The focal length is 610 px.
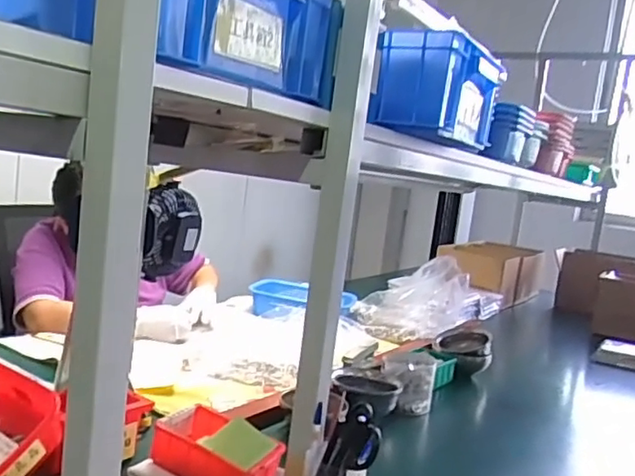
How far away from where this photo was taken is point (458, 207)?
2639mm

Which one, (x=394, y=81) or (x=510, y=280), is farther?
(x=510, y=280)

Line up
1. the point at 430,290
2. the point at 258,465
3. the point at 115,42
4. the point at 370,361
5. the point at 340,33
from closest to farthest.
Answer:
1. the point at 115,42
2. the point at 340,33
3. the point at 258,465
4. the point at 370,361
5. the point at 430,290

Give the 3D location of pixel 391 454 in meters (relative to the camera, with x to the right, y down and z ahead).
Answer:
(0.123, 0.358, 1.013)

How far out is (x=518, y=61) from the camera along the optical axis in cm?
206.7

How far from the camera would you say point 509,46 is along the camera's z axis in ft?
6.902

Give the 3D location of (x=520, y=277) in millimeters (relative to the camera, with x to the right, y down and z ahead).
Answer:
(671, 131, 2021)

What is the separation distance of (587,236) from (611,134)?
1.115 feet

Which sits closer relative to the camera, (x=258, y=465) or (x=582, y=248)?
(x=258, y=465)

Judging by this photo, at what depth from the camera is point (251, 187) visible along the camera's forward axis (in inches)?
98.42

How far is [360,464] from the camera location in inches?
24.39

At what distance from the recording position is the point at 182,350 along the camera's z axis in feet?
3.924

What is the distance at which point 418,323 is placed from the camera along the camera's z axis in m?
1.472

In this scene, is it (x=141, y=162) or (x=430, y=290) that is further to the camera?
(x=430, y=290)

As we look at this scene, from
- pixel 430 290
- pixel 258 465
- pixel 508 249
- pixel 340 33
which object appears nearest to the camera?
pixel 340 33

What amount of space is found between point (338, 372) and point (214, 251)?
1.705 meters

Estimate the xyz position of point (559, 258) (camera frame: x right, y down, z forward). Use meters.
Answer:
(0.829, 0.071, 2.093)

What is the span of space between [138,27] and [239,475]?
50.4 cm

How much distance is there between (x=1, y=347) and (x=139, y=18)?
3.060ft

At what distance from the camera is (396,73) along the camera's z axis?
0.763 m

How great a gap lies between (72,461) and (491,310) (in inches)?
61.63

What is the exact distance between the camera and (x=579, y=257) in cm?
197.2

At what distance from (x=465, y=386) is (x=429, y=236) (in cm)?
151.8
